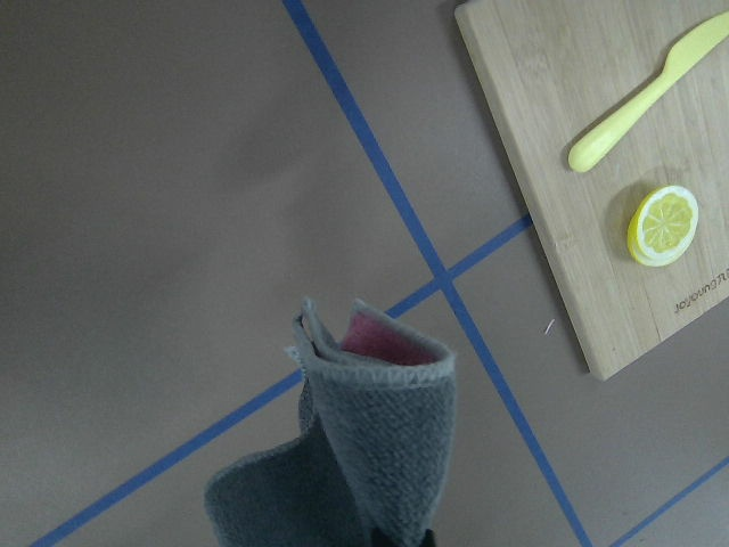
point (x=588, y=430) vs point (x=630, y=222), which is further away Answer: point (x=588, y=430)
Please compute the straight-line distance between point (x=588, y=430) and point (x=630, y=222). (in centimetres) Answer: 20.7
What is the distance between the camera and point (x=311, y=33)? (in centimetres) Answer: 31.5
